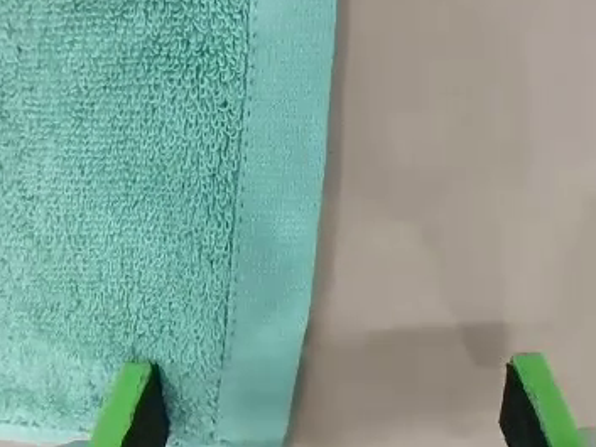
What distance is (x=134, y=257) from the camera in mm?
143

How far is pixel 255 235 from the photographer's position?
141 mm

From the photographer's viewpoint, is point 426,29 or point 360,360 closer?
point 426,29

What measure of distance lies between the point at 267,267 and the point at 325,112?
38 millimetres

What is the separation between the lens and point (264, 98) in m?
0.133

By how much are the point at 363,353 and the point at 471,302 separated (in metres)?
0.030

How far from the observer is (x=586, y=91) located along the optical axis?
13.4 centimetres

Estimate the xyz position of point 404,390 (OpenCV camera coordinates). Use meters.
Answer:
(0.027, 0.043, 0.153)

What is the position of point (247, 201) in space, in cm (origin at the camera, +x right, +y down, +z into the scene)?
(-1.2, -0.5, 13.9)

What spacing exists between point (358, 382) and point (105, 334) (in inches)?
2.55

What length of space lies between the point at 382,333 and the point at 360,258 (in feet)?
0.067

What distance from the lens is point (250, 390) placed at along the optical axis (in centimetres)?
15.1

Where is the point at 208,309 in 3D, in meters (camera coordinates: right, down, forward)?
(-0.022, 0.021, 0.145)

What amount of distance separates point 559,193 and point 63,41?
0.123 m

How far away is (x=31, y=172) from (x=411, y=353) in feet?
0.337

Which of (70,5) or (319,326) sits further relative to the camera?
(319,326)

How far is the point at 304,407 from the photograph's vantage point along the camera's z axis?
0.154 meters

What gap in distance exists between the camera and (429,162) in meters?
0.138

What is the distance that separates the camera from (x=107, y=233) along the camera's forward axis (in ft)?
0.464

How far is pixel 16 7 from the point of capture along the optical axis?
0.126 meters
